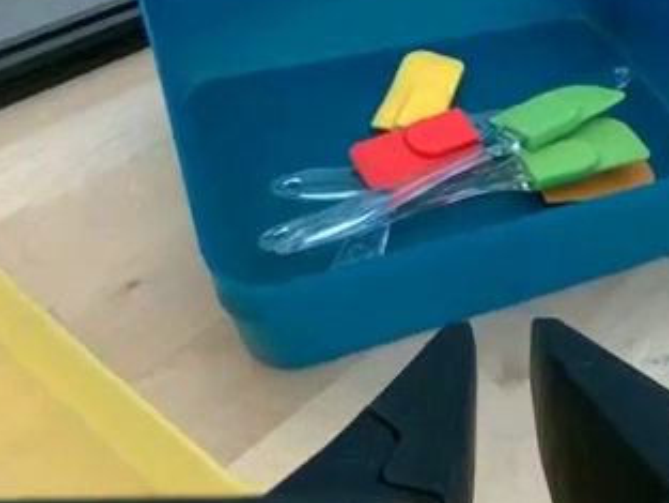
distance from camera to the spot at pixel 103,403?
24.5 cm or so.
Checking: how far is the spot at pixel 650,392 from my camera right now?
About 7.4 cm.
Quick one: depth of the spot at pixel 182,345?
Around 26.8 cm.
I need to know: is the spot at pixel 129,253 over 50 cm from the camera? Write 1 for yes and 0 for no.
0
